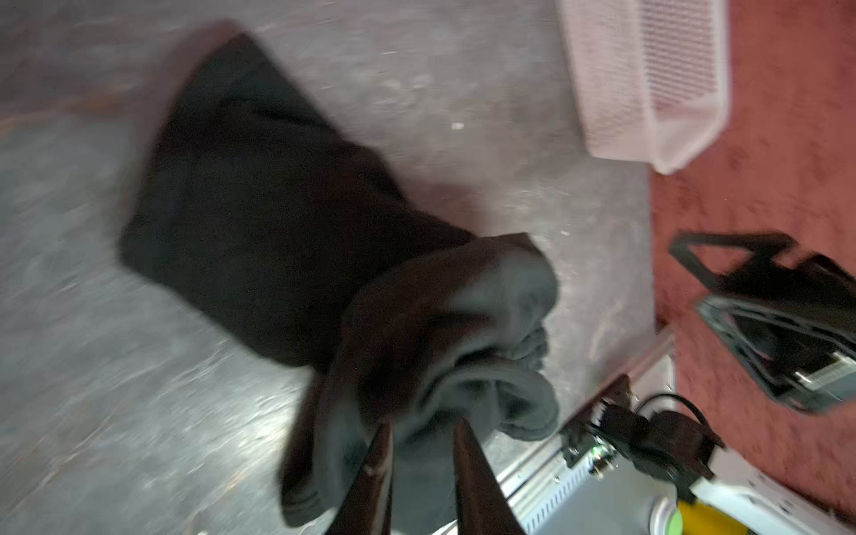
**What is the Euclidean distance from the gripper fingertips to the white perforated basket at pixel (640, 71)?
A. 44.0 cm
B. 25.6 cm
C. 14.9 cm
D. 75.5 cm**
A. 44.0 cm

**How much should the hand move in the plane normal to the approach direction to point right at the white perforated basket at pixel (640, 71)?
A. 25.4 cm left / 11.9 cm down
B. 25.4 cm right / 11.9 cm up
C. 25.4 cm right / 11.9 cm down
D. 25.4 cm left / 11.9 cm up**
B. 25.4 cm right / 11.9 cm up

